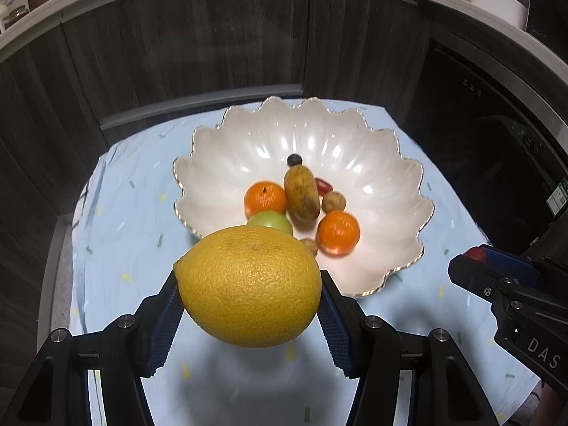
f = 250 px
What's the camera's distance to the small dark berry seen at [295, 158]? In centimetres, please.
32.2 cm
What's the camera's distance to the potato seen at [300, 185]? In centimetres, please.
24.6 cm
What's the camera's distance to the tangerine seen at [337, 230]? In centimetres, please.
22.9 cm
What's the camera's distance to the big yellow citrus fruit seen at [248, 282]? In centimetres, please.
8.0 cm
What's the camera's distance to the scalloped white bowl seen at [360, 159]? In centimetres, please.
31.1 cm
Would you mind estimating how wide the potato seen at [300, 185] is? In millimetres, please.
33 mm
